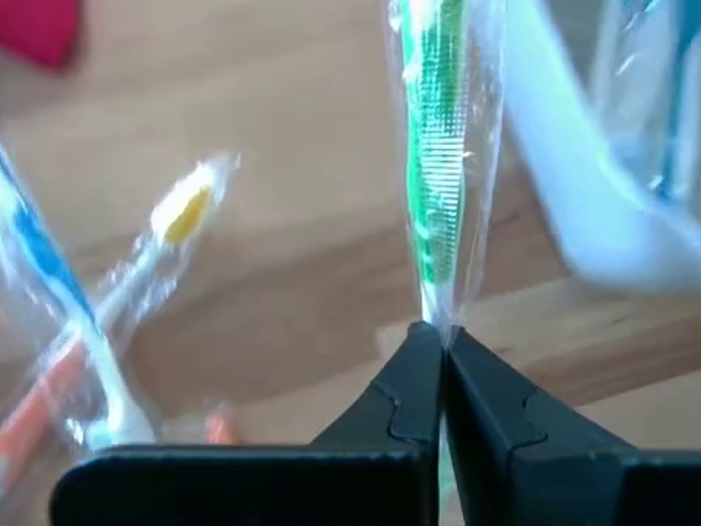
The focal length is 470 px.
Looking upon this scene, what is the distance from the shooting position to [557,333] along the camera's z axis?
162mm

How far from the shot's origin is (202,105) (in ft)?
0.58

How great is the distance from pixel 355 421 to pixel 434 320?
4.5 centimetres

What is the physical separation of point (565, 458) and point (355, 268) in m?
0.13

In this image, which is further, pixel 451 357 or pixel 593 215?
pixel 593 215

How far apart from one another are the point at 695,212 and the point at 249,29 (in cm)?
17.7

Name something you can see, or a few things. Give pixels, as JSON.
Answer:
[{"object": "clear plastic wrapper", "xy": [434, 174]}]

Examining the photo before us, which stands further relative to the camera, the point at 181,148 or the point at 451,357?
the point at 181,148

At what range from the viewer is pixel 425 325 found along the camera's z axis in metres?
0.10

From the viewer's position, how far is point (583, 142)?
15.8cm

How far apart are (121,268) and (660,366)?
7.45 inches

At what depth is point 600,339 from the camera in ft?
0.53

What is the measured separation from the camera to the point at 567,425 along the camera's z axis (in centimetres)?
5.9

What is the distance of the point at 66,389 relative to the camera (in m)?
0.16

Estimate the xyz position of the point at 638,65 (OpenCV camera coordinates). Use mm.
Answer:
(107, -73, 166)

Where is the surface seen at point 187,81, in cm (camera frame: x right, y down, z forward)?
(-5.9, -6.6, 17.7)

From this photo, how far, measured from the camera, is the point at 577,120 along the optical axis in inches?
6.25
